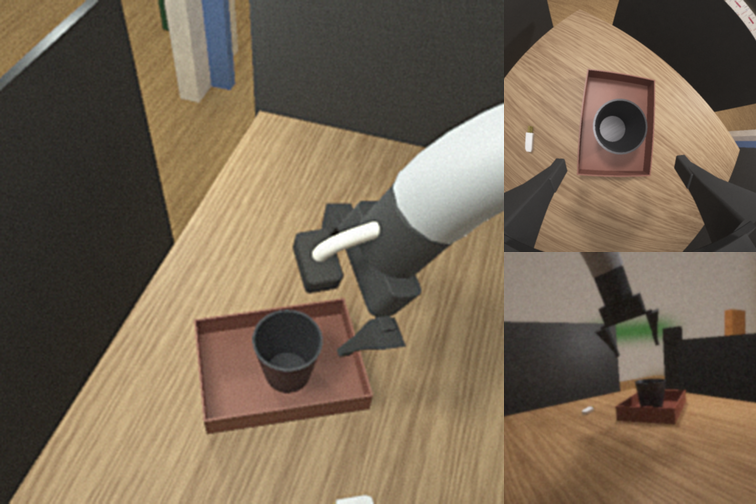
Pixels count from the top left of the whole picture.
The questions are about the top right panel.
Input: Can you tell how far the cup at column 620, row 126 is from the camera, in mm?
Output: Roughly 283 millimetres.
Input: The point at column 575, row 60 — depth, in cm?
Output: Roughly 26.9 centimetres.
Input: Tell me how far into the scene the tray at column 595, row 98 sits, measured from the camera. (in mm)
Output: Roughly 275 millimetres.
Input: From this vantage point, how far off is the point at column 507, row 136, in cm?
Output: Roughly 20.8 centimetres.
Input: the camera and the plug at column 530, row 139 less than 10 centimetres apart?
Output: No.
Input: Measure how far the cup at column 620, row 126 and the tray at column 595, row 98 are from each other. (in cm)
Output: Roughly 8.3 centimetres.
